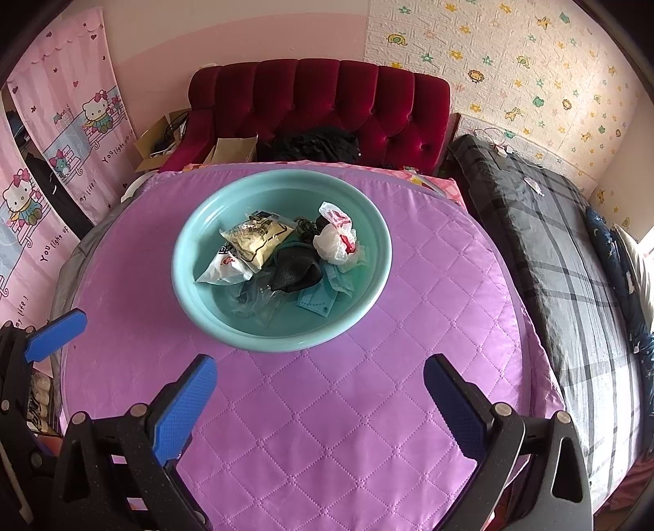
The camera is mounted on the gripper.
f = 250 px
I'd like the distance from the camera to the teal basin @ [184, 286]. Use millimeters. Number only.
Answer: 256
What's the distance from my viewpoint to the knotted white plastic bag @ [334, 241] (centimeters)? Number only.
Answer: 28.7
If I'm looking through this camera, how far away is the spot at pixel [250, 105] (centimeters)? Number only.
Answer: 90.2
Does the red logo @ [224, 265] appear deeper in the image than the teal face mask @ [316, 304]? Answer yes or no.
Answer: No
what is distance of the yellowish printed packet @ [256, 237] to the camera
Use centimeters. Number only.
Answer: 29.7
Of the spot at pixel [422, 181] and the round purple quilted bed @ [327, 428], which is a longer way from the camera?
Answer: spot at pixel [422, 181]
